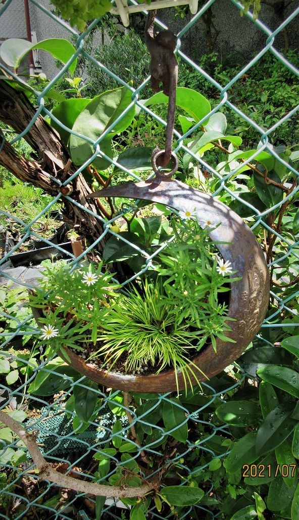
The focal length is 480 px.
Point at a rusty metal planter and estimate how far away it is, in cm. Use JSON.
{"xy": [241, 290], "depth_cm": 40.1}
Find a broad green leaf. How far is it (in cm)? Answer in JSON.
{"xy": [100, 124], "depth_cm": 39.9}
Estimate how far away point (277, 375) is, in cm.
46.4
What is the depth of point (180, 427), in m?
0.518
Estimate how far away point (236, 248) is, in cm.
39.6
